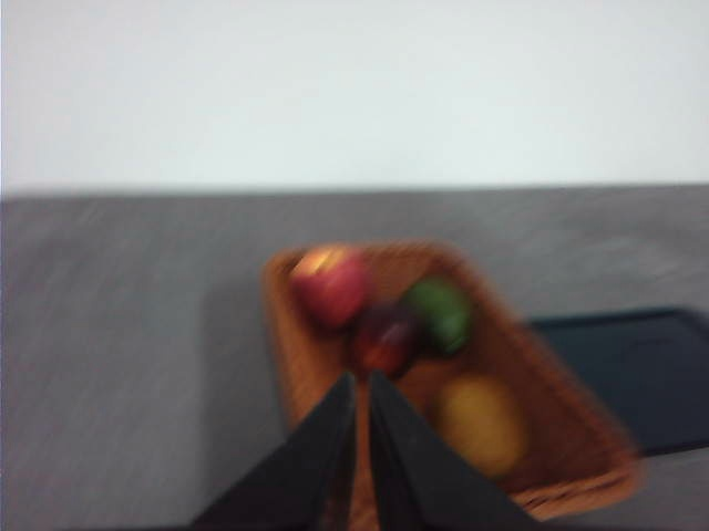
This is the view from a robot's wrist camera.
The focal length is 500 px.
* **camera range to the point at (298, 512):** 2.8 in.
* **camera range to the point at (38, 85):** 24.0 in.
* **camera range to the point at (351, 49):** 26.5 in.
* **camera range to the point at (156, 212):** 26.2 in.
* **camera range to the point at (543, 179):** 34.3 in.
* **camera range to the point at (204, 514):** 2.8 in.
